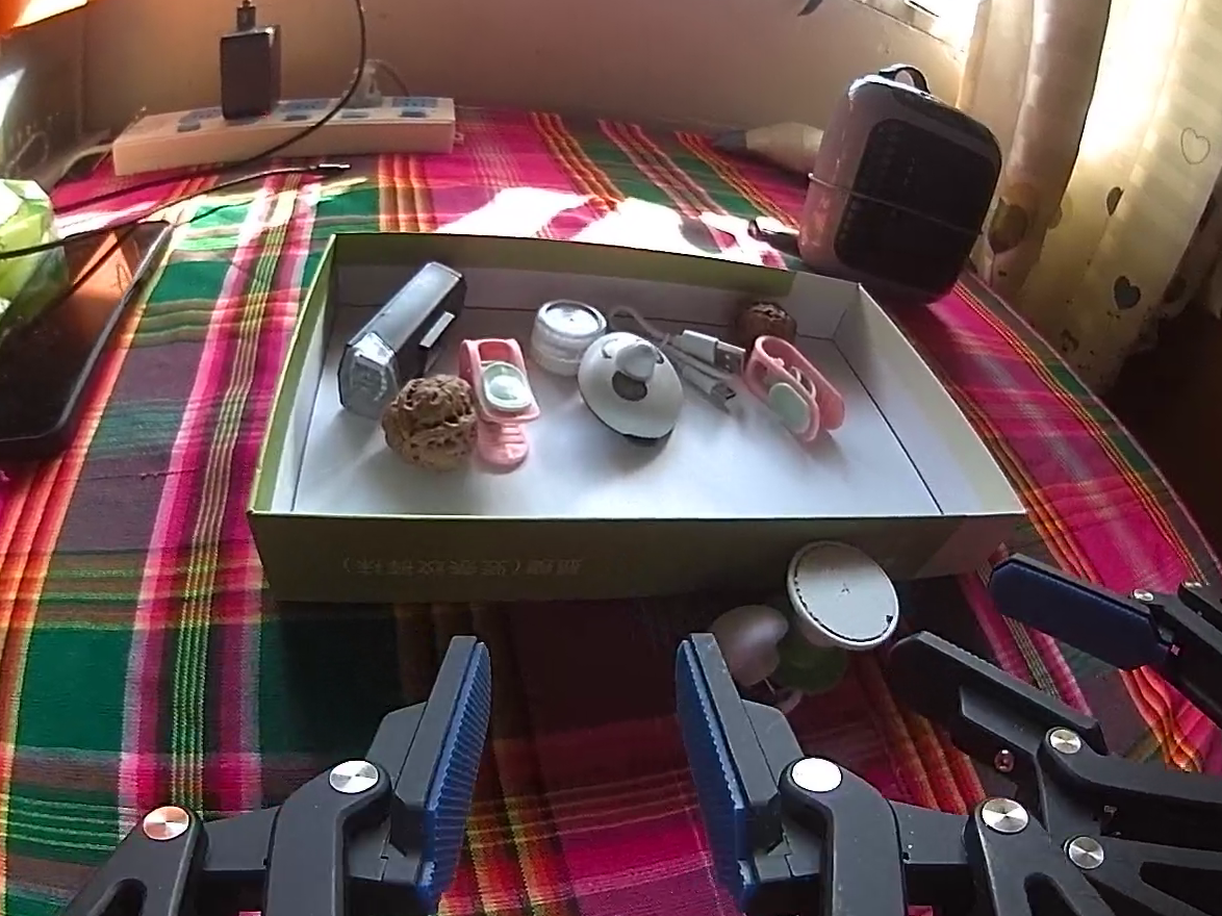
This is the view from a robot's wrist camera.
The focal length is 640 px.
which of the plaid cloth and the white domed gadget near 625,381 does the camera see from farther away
the white domed gadget
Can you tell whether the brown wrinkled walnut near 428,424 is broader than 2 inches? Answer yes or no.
no
